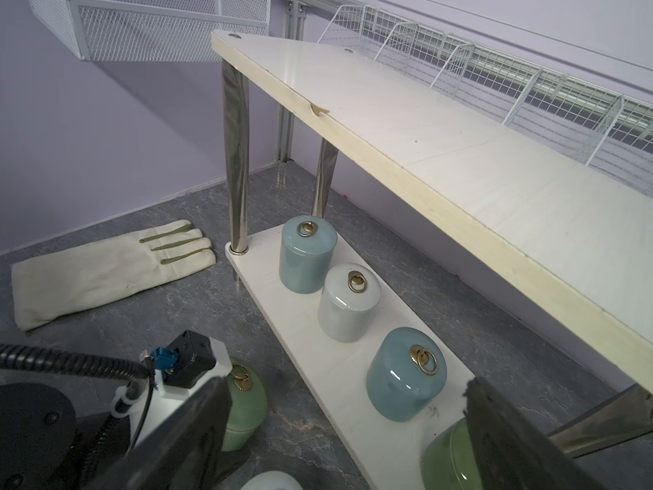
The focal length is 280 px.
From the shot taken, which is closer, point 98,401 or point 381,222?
point 98,401

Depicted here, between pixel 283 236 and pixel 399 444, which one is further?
pixel 283 236

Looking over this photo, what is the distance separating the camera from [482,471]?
0.082 metres

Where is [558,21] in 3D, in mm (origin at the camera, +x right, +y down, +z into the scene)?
(326, -293, 356)

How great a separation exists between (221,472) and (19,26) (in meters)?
0.581

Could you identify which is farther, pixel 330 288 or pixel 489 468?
pixel 330 288

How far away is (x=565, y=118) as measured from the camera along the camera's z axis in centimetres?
38.9

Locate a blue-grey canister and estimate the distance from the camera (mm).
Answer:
(307, 258), 377 mm

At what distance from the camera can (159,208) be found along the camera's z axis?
0.595 meters

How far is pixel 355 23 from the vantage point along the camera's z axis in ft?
1.797

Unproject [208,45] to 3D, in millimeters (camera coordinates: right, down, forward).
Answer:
(-162, -257, 384)

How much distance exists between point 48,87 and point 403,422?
0.661 m

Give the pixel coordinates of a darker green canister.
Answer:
(444, 461)

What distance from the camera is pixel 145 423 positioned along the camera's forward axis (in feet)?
0.725

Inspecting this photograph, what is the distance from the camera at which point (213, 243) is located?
55.6 centimetres

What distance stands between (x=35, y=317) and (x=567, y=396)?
0.838 meters

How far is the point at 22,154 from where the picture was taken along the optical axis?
1.461 feet

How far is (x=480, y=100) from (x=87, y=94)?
0.652 m

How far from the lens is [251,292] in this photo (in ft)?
1.380
